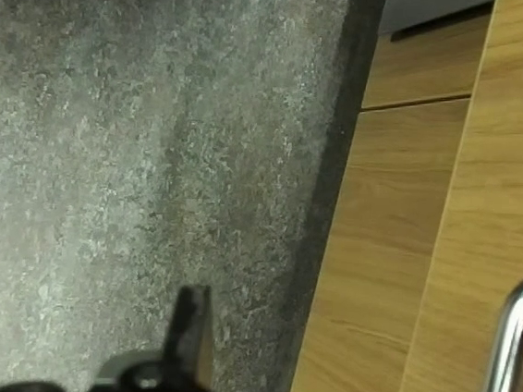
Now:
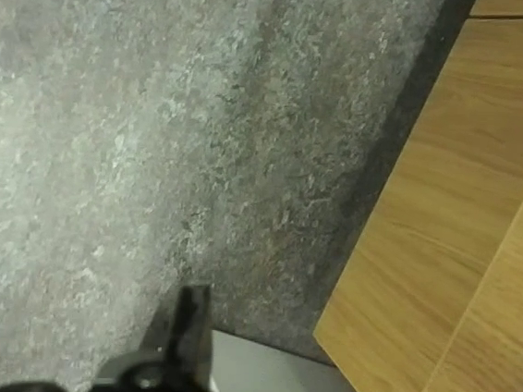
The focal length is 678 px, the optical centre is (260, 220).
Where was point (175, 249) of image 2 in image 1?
hidden
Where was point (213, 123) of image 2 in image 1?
[137, 254]
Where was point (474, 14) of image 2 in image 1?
[365, 107]
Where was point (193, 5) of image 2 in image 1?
[96, 144]
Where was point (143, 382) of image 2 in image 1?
on the gripper
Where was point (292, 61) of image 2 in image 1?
[204, 179]
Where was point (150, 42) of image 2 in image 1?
[58, 188]
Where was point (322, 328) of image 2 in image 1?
out of view
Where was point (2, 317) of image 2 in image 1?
out of view
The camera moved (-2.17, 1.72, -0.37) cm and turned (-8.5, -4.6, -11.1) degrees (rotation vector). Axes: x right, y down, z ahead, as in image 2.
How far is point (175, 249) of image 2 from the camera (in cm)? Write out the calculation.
In image 1: hidden, so can't triangulate
Depth ≈ 90.3 cm
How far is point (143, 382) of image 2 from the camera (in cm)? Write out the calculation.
In image 1: it moves with the camera, so can't triangulate
Depth ≈ 11.3 cm
